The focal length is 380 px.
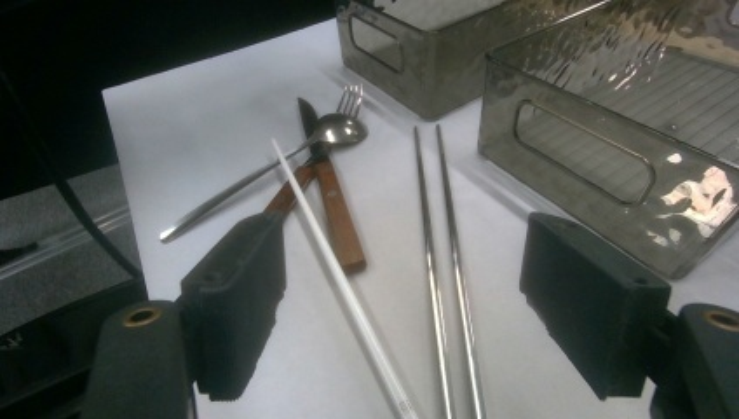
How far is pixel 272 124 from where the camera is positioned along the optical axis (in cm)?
34.3

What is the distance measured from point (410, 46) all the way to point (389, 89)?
0.061 m

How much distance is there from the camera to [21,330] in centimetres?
31.7

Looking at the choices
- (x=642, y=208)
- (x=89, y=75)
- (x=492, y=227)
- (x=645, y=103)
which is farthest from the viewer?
(x=89, y=75)

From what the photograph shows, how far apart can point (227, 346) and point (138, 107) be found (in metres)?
0.406

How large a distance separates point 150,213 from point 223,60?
0.247m

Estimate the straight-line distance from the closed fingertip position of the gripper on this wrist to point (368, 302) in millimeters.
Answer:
108

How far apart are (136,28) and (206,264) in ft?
4.097

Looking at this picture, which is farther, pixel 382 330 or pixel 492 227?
pixel 492 227

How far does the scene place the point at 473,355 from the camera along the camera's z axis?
0.183 metres

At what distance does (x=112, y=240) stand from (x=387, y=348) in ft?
4.168

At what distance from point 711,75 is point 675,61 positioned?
32 mm

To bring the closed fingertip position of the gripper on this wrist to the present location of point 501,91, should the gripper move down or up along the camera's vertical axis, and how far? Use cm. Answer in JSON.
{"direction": "up", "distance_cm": 8.3}

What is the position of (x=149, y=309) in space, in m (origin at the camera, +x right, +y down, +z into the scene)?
(-0.039, 0.017, 0.066)

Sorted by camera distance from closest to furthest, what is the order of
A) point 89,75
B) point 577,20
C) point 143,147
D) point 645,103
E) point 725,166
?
point 725,166
point 577,20
point 645,103
point 143,147
point 89,75

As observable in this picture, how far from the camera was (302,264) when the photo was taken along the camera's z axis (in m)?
0.233

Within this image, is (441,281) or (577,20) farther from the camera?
(577,20)

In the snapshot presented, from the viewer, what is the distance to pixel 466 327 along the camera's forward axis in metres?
0.194

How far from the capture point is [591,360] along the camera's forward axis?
76mm

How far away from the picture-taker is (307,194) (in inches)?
10.85

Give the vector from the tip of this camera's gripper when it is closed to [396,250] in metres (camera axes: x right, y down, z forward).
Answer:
(0.008, 0.016, 0.121)

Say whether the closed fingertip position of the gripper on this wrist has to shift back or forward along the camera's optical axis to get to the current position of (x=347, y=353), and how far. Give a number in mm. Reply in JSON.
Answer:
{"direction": "forward", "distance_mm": 79}

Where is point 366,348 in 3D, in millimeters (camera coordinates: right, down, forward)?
(-1, 70, 193)

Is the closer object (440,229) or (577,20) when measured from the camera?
(440,229)

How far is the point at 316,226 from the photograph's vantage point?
0.798 feet

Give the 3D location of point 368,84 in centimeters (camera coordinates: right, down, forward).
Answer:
(0.0, -12.5, 37.3)

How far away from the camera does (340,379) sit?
0.183 m
